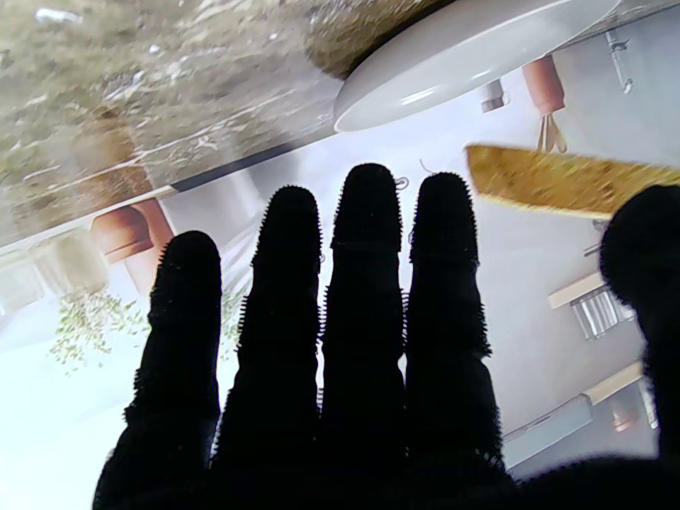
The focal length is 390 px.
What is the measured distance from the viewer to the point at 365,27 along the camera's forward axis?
251 millimetres

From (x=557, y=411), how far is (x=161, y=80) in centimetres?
79.7

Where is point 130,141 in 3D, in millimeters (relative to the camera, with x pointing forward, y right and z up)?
(299, -158, 86)

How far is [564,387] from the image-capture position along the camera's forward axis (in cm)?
70.1

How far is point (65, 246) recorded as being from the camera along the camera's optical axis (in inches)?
23.41

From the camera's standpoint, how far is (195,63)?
213 millimetres

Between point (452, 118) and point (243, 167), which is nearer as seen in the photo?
point (243, 167)

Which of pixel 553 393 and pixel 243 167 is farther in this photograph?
pixel 553 393

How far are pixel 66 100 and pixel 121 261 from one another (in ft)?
1.52

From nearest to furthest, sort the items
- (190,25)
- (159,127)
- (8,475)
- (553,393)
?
1. (190,25)
2. (159,127)
3. (8,475)
4. (553,393)

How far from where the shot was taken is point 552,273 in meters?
0.71

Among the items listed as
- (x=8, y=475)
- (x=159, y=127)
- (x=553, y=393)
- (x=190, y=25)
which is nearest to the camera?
(x=190, y=25)

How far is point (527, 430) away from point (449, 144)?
54.3 cm

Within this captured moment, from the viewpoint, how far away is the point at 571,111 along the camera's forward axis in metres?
0.72

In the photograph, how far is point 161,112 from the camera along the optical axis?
10.41 inches

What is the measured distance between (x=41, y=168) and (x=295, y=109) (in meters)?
0.22

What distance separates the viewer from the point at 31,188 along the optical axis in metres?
0.32

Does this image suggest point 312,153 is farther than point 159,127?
Yes

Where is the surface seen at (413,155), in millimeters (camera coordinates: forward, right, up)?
(687, 132, 178)

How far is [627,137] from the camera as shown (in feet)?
2.41

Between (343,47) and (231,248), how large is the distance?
1.430 feet

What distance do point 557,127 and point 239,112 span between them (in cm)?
64.6

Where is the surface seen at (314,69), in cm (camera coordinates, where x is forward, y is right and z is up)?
(29.1, -1.9, 14.0)
